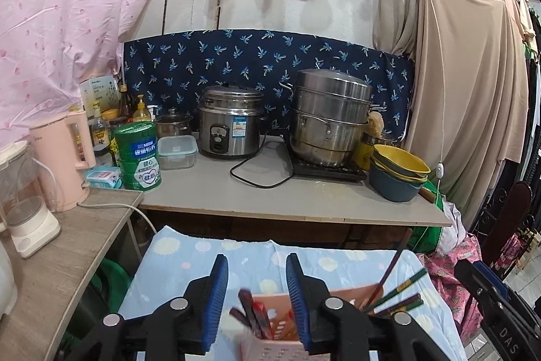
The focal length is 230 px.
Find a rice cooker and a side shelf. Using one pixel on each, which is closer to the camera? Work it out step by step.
Rice cooker: pixel (231, 126), depth ≈ 77.0 cm
Side shelf: pixel (64, 267), depth ≈ 32.3 cm
Compare the depths: 32.3 < 77.0
Answer: side shelf
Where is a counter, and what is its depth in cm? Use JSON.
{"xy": [293, 200], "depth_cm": 66.2}
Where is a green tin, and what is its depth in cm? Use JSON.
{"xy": [139, 156], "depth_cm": 56.6}
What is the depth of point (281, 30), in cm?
89.6
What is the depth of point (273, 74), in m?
0.921
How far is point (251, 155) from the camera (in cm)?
88.8
